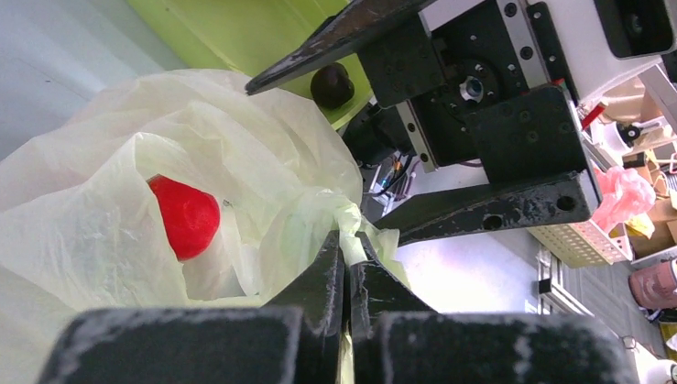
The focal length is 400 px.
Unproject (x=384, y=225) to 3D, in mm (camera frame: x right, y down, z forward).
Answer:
(25, 18, 210)

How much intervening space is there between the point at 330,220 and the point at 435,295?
48.5 cm

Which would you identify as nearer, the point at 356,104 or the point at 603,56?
the point at 603,56

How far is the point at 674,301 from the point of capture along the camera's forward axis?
2800 mm

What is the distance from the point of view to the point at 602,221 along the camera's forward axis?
76.3 centimetres

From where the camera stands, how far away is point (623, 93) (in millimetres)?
1028

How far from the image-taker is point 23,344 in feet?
0.933

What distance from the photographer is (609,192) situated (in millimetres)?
744

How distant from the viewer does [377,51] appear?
21.7 centimetres

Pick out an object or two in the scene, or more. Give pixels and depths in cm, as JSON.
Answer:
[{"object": "red fake fruit", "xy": [186, 216], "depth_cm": 33.3}, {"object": "dark round fruit", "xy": [331, 85], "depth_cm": 56.0}]

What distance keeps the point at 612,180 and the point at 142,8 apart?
84.3cm

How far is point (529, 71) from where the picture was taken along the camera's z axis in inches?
6.80

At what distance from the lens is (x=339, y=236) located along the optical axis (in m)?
0.133

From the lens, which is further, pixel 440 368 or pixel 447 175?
pixel 447 175

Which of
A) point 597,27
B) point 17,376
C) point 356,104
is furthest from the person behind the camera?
point 356,104

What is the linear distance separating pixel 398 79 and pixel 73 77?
14.39 inches

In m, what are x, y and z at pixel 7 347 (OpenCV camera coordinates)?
(-0.231, 0.109, 0.283)

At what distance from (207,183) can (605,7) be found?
0.610ft
